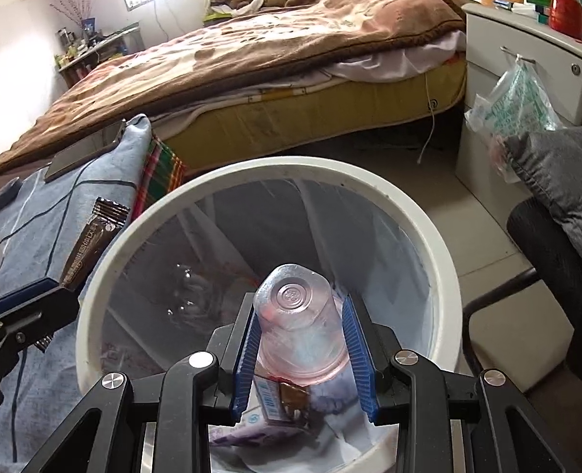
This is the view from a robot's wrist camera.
Is a white trash bin in the frame? Return a boolean.

true

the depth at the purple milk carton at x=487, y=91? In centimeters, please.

I don't see any purple milk carton in this image.

how much deeper in the frame is the spot at pixel x=74, y=50 than the spot at pixel x=84, y=190
In centimeters, please.

approximately 144.9 cm

Tell me: the spot at pixel x=452, y=342 or the spot at pixel x=306, y=397, which is nearer the camera?

the spot at pixel x=452, y=342

